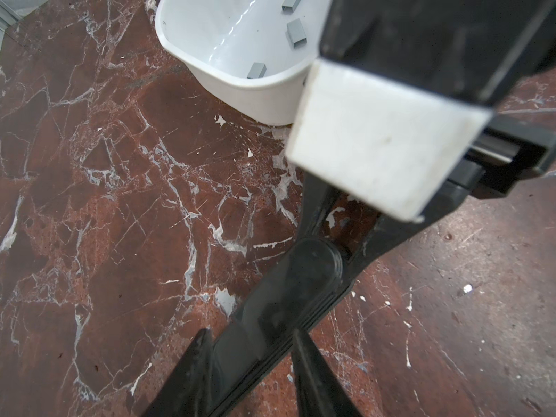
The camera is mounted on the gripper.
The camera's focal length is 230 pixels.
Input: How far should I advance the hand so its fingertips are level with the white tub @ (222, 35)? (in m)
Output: 0.240 metres.
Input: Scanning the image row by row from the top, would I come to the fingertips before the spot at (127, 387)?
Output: Yes.
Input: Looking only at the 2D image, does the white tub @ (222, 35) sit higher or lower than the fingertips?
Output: The white tub @ (222, 35) is higher in the 2D image.
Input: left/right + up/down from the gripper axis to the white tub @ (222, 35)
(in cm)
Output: It's 2.9 centimetres left and 12.9 centimetres up in the gripper's frame.
